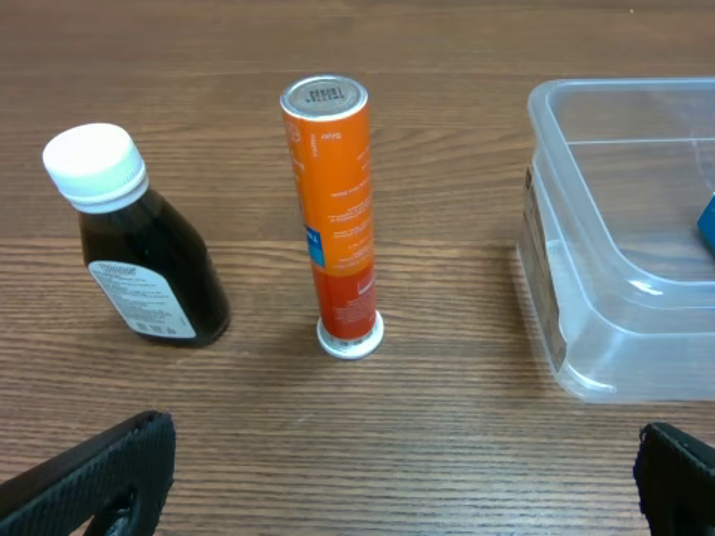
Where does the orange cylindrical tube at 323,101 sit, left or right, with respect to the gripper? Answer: Left.
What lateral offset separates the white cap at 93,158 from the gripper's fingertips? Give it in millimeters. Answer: 109 millimeters left.
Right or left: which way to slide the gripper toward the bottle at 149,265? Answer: Left.
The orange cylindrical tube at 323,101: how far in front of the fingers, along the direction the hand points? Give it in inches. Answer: 3.4 inches.
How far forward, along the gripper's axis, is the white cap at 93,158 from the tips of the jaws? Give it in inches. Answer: 3.8 inches.
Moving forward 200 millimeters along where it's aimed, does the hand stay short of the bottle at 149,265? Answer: No.
